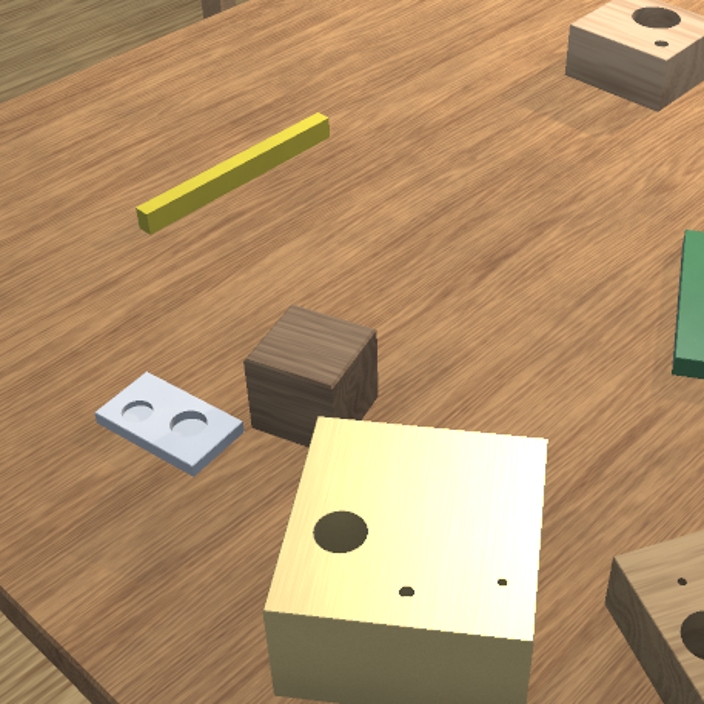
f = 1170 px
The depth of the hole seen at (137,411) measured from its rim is 0.004 m.
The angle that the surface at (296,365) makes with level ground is 1 deg.
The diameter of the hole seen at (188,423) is 0.022 m.
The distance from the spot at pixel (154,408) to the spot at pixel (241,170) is 0.252 m.
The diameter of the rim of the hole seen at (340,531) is 0.026 m.
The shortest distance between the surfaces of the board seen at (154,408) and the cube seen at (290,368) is 0.005 m.
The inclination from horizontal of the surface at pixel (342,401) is 90 deg.
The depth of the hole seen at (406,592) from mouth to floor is 0.007 m.
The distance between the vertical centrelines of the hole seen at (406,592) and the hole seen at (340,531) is 0.046 m.
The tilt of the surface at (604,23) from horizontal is 0 deg.
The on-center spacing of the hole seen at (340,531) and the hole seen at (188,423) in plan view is 0.161 m.
